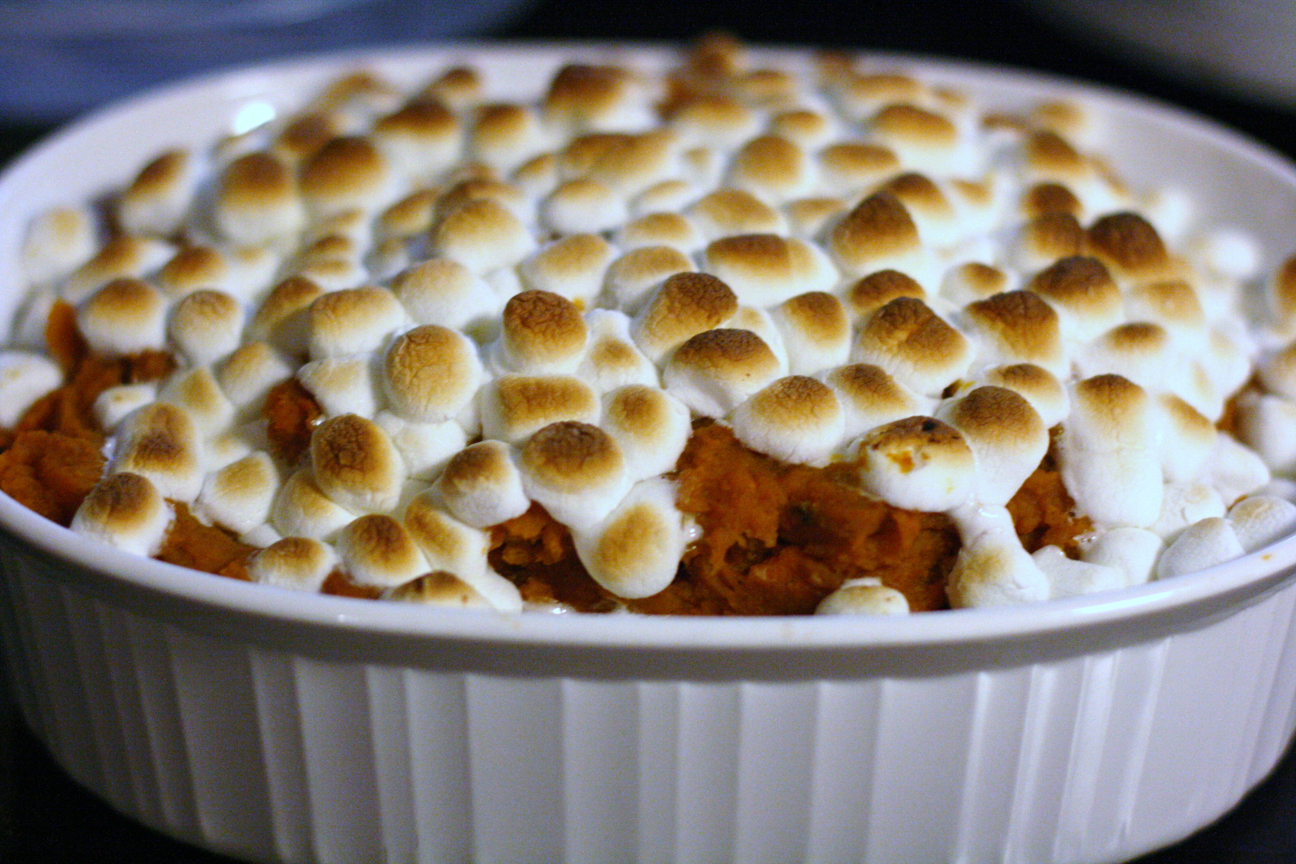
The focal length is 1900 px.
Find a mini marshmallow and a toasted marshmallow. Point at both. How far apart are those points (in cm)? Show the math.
Mini marshmallow: pixel (769, 267), depth ≈ 26.9 cm
Toasted marshmallow: pixel (1112, 452), depth ≈ 25.2 cm
Gap in the image plane ≈ 5.1 cm
Depth gap = 26.9 - 25.2 = 1.7 cm
Total distance = √(gap in the image plane² + depth gap²) = √(5.1² + 1.7²) = 5.4 cm
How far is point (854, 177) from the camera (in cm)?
29.7
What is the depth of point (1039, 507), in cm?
25.0
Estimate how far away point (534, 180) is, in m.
0.30
